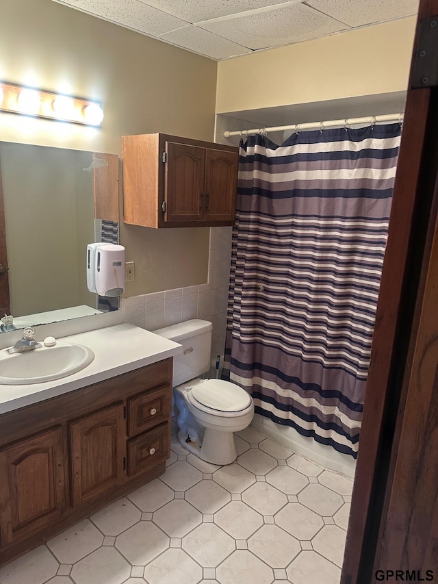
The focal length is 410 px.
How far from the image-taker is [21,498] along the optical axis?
1.73 meters

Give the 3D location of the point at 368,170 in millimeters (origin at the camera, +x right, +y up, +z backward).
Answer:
(782, 637, -2146)

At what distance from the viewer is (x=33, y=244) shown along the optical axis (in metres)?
2.07

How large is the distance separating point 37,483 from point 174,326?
1200mm

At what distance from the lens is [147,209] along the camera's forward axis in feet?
7.34

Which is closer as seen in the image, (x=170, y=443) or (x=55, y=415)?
(x=55, y=415)

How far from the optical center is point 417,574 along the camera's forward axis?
0.63m

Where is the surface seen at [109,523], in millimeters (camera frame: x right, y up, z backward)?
(-544, -1153, -2047)

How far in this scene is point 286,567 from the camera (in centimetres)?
187

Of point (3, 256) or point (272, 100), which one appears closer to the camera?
point (3, 256)

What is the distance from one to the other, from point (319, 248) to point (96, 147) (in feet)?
4.45

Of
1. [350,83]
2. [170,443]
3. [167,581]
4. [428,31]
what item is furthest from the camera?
[170,443]

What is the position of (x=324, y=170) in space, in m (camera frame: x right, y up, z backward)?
(0.59, 0.68, -2.30)

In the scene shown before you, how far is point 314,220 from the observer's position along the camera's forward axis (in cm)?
240

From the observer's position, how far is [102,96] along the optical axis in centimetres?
218

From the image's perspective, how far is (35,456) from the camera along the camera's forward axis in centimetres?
174

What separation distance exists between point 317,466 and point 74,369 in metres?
1.64

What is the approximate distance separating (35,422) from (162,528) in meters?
0.85

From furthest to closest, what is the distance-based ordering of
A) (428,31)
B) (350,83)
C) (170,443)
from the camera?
(170,443) → (350,83) → (428,31)

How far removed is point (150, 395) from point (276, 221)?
1.29m

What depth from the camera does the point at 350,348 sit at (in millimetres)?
2336

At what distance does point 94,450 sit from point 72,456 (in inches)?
4.5

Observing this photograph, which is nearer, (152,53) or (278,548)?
(278,548)
